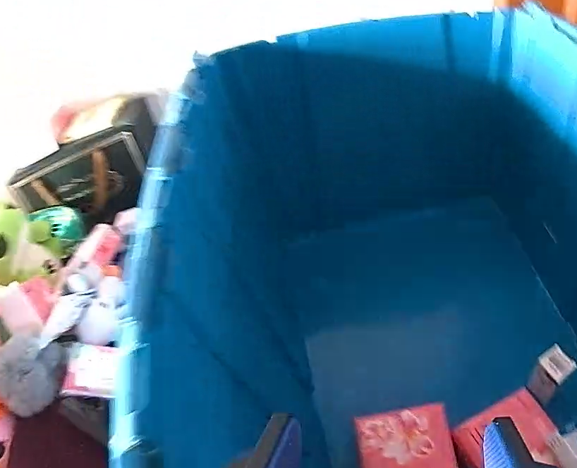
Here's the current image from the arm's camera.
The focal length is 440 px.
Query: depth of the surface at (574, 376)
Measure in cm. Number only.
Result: 38.3
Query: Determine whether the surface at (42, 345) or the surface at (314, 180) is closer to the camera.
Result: surface at (42, 345)
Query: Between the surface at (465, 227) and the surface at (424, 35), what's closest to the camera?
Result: surface at (424, 35)
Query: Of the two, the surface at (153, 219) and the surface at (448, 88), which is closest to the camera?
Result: surface at (153, 219)
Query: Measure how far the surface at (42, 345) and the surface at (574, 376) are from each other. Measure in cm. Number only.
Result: 62.6
